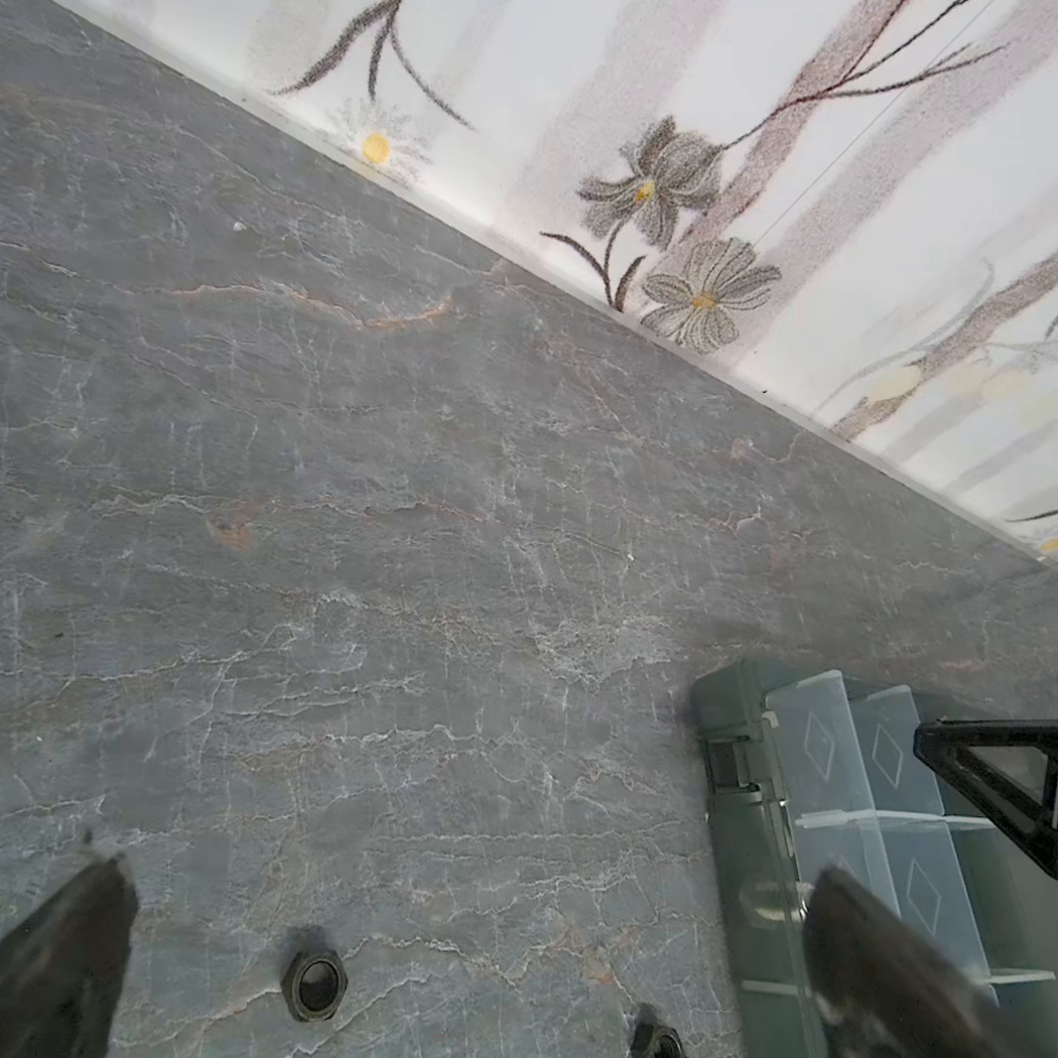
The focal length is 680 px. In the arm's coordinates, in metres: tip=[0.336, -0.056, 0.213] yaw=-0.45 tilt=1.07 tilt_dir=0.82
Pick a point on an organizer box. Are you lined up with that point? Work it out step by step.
Organizer box: pixel (728, 707)
Spot straight below the gripper: (196, 915)
Error right in the image ≈ 0.254 m
Error up in the image ≈ 0.094 m
Image right, in the arm's axes = (cos(yaw), sin(yaw)) = (cos(-0.45), sin(-0.45)) = (0.900, -0.435)
Image up, in the arm's axes = (-sin(yaw), cos(yaw)) = (0.435, 0.900)
Move = error right · image right + error up · image up = 0.254 · (0.900, -0.435) + 0.094 · (0.435, 0.900) = (0.269, -0.026) m
New position = tip + move = (0.336, -0.056) + (0.269, -0.026) = (0.605, -0.082) m
Distance to move = √(0.269² + (-0.026)²) = 0.270 m
Lined up (within 0.02 m)? 0.270 ≥ 0.02, so no
